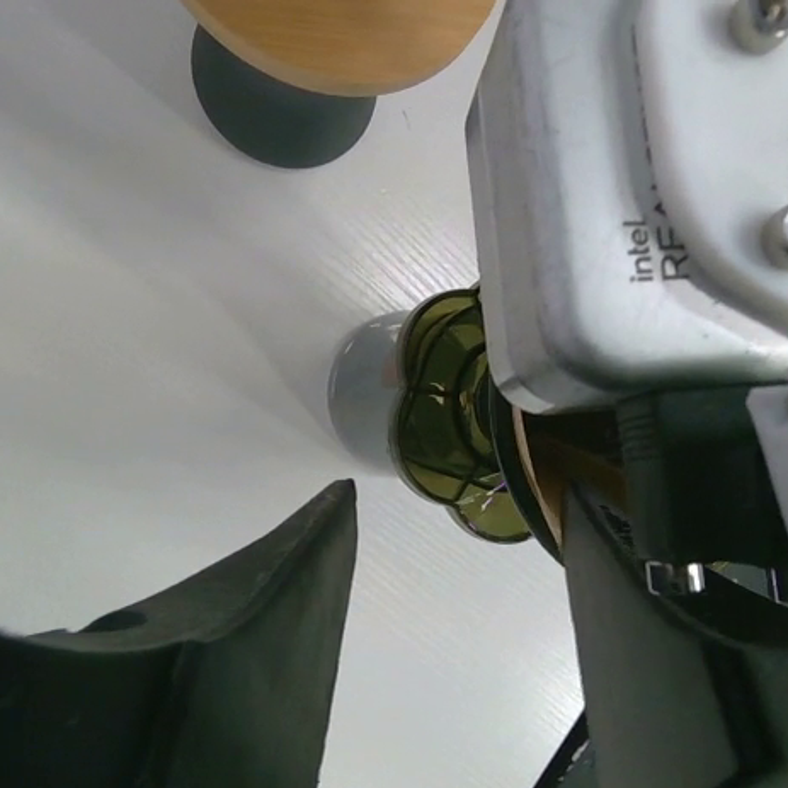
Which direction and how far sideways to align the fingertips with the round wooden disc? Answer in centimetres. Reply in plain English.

The lateral offset of the round wooden disc from the gripper fingertips is 4.2 centimeters to the left.

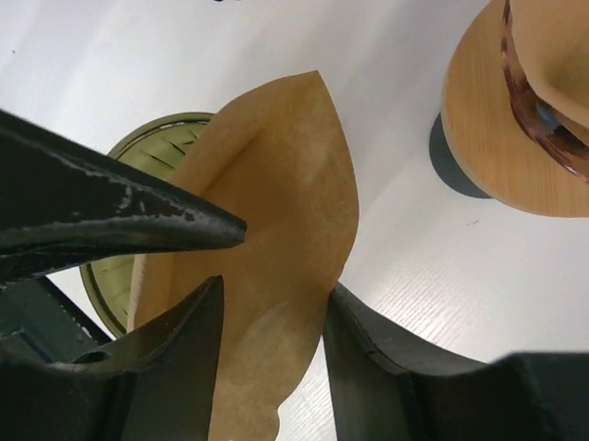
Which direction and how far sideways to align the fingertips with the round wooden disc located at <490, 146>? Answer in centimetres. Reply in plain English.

The lateral offset of the round wooden disc located at <490, 146> from the gripper fingertips is 10.8 centimeters to the right.

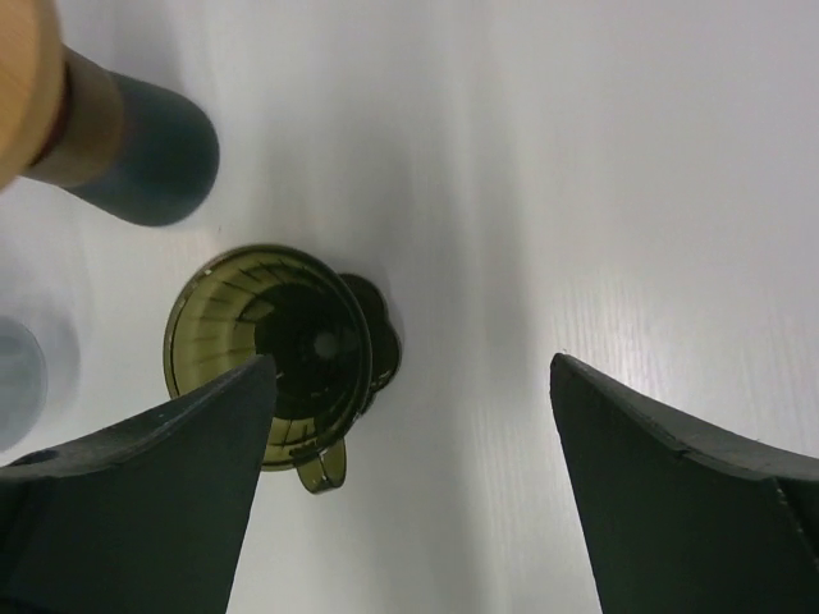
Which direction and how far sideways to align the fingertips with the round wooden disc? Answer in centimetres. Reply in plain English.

The lateral offset of the round wooden disc from the gripper fingertips is 14.1 centimeters to the left.

